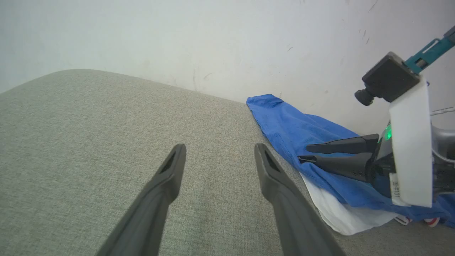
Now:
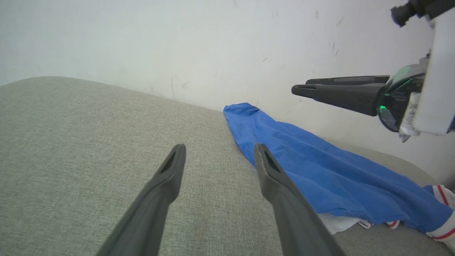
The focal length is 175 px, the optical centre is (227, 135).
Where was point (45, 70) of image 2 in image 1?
[74, 64]
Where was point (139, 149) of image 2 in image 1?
[170, 138]
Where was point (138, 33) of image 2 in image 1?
[161, 25]
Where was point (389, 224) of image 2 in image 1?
[428, 222]
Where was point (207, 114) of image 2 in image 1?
[231, 105]
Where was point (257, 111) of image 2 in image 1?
[281, 102]
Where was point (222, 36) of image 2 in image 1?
[246, 25]
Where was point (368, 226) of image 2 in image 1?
[406, 222]
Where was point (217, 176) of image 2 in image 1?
[246, 166]
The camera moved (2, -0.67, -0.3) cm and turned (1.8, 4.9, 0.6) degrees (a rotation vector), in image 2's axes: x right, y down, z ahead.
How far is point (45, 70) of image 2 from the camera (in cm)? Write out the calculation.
In image 1: (74, 64)
Lens distortion: too large to triangulate
Depth ~ 49.3 cm
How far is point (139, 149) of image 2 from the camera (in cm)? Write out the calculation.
In image 1: (170, 138)
Lens distortion: small
Corrected for the turn = (170, 138) rotated by (-1.8, -4.9, -0.6) degrees = (153, 144)
Parallax in x = 153 - 139 = 14 px
Pixels from centre = 153 - 227 = -74 px
Depth = (focal length * move right - pixels from centre * move ahead) / parallax = (175 * 2 - (-74) * (-0.3)) / 14 = (350 - 22.2) / 14 = 327.8 / 14 = 23.4 cm
